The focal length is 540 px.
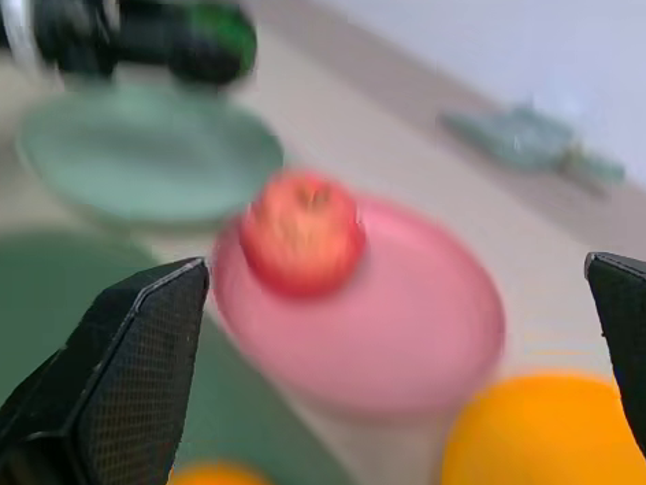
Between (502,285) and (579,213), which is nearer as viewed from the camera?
(502,285)

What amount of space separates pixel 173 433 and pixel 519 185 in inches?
20.86

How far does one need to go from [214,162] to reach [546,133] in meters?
0.377

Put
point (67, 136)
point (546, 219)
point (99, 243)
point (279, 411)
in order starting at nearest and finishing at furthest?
point (279, 411) → point (99, 243) → point (67, 136) → point (546, 219)

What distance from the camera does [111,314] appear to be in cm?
7.3

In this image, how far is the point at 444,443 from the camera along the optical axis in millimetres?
293

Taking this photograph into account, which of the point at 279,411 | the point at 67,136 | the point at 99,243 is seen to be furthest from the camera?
the point at 67,136

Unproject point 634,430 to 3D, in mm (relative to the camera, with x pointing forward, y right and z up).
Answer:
(83, 49, -30)

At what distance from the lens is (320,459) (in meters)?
0.269

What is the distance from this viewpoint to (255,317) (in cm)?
33.0

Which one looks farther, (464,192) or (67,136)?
(464,192)

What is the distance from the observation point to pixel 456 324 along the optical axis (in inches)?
14.17

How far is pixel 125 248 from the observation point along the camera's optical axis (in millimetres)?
353

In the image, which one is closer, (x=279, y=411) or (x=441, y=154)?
(x=279, y=411)

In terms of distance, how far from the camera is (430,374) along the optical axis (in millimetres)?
320

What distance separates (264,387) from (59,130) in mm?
270

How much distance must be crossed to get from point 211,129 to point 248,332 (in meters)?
0.232

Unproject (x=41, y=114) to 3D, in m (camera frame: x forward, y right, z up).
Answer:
(0.424, -0.217, 0.099)

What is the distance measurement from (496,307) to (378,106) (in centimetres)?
34.0

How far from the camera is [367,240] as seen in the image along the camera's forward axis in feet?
1.344

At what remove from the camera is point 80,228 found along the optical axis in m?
0.359

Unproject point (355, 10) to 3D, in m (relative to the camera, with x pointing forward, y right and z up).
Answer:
(0.825, 0.050, 0.355)
